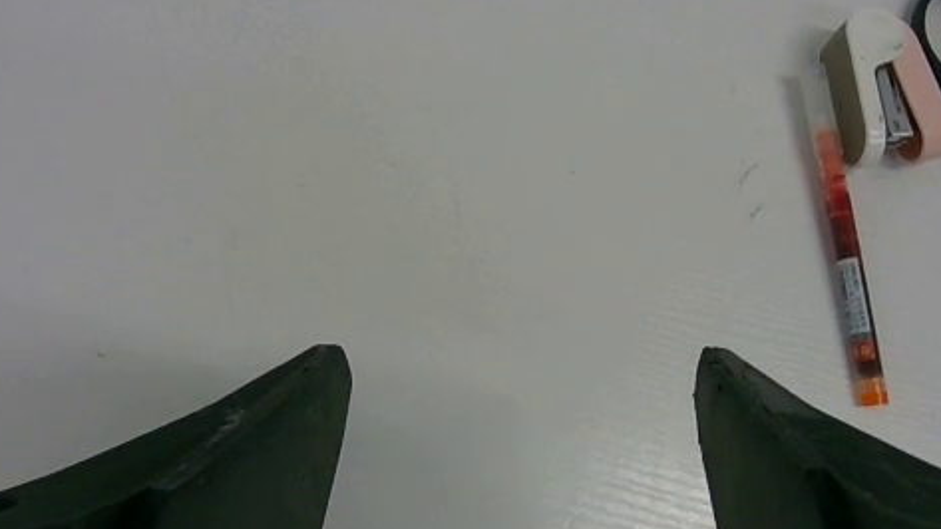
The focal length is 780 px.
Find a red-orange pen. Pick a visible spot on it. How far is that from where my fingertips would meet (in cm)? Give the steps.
Where the fingertips would meet: pixel (517, 362), depth: about 14.9 cm
Red-orange pen: pixel (854, 295), depth: about 30.1 cm
Ahead = object depth - fingertip depth = 30.1 - 14.9 = 15.2 cm
Right of the fingertips: about 12.5 cm
Down from the fingertips: about -0.9 cm
Straight-line distance = sqrt(ahead^2 + right^2 + down^2) = sqrt(15.2^2 + 12.5^2 + (-0.9)^2) = 19.7 cm
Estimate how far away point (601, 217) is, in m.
0.309
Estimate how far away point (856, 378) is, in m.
0.301
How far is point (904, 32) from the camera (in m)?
0.315
